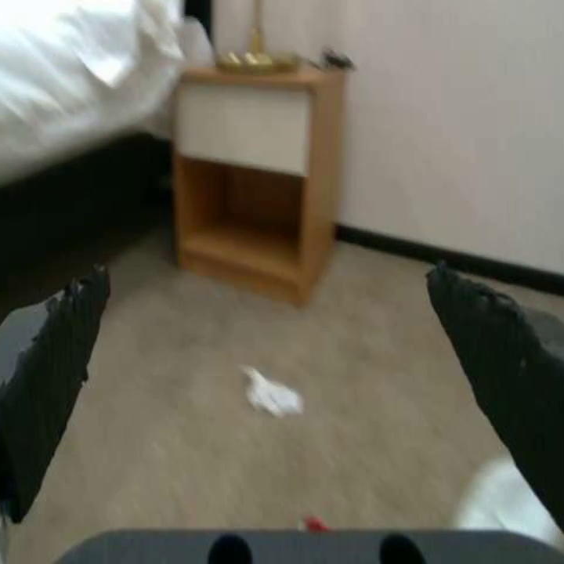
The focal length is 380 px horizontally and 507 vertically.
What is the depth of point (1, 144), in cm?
65.4
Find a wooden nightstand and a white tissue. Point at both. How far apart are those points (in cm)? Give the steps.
Wooden nightstand: at (250, 180), depth: about 129.5 cm
White tissue: at (272, 394), depth: about 77.0 cm
Gap across the image: about 43.0 cm
Depth gap = 129.5 - 77.0 = 52.5 cm
Total distance = sqrt(gap across the image^2 + depth gap^2) = sqrt(43.0^2 + 52.5^2) = 67.9 cm
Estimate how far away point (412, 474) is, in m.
0.643
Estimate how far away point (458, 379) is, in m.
0.813
